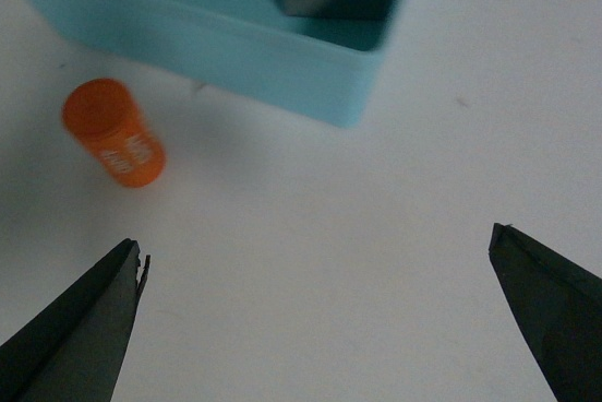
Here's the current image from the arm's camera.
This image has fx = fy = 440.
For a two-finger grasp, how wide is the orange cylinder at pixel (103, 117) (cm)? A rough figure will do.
Around 4 cm across.
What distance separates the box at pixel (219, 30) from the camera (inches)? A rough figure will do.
Looks like 11 in.
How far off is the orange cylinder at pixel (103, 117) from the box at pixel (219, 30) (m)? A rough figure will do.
0.09 m
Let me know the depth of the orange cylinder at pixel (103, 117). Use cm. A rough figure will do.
Its depth is about 27 cm.
